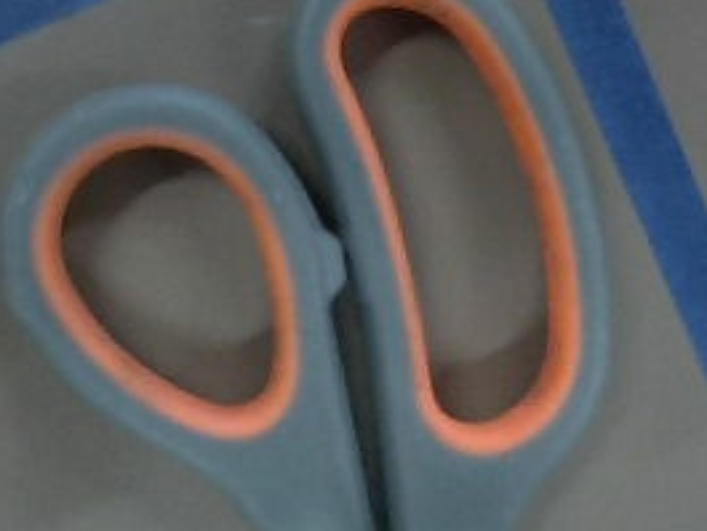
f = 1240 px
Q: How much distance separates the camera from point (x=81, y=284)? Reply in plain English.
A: The depth is 0.165 metres.
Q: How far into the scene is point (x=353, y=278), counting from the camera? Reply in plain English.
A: I'd say 0.165 metres.
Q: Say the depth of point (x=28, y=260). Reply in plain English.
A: It's about 0.157 metres away.
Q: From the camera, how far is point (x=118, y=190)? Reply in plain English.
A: Roughly 0.165 metres from the viewpoint.
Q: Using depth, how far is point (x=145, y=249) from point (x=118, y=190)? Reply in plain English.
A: Best guess: 0.009 metres.
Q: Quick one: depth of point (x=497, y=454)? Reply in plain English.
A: Point (x=497, y=454) sits about 0.168 metres away.
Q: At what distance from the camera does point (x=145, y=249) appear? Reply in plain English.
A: That's 0.166 metres.
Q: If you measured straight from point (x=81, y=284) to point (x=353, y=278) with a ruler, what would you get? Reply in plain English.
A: Roughly 0.036 metres.
